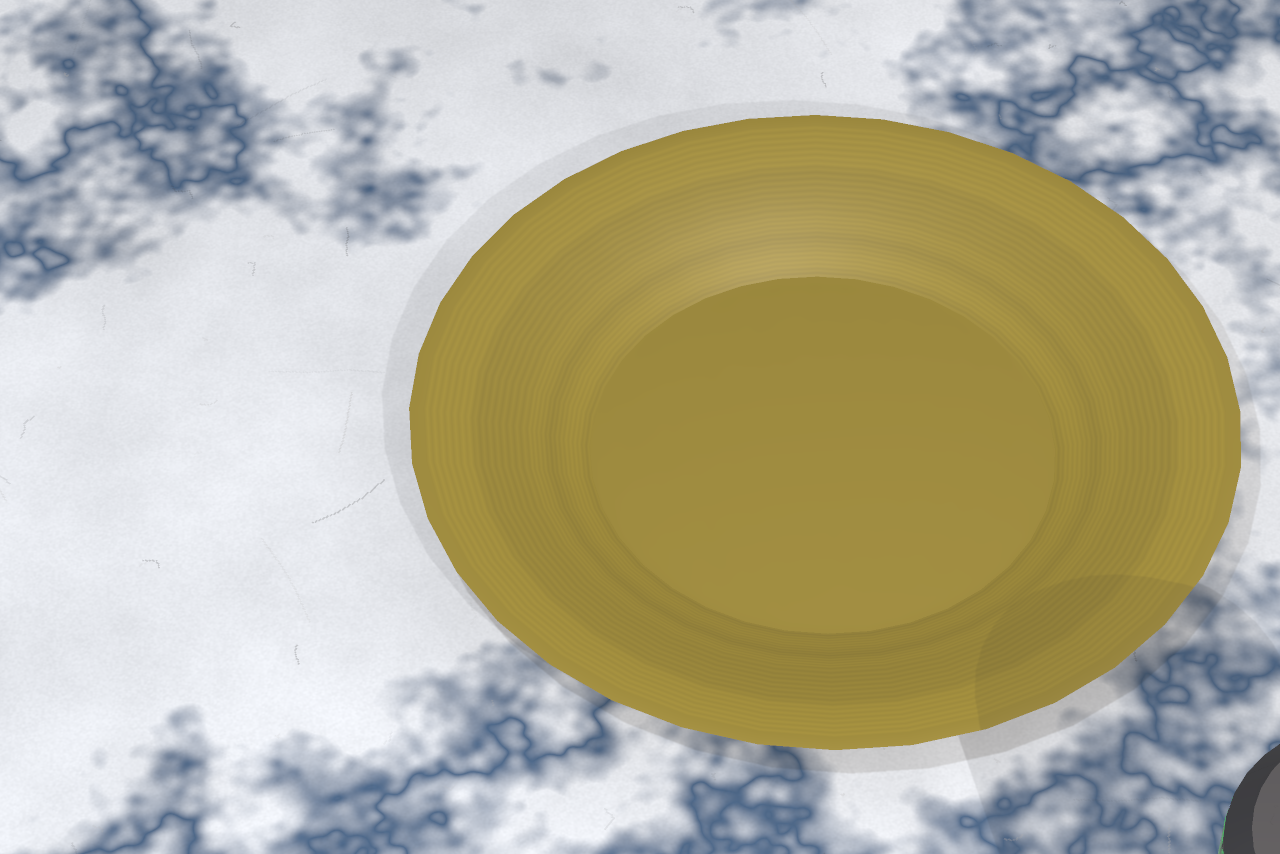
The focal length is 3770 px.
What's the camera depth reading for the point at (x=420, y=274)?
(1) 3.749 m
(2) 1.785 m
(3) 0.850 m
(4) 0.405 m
3
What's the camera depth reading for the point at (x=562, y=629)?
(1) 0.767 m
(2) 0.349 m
1
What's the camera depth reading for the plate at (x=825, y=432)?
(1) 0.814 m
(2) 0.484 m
1
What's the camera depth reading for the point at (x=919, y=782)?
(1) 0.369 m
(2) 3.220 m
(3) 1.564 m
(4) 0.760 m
4
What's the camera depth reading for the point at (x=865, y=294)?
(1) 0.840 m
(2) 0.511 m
1
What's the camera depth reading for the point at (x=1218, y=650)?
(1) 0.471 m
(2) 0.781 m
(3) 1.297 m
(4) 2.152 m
2
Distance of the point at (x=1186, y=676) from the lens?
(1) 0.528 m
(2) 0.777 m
2
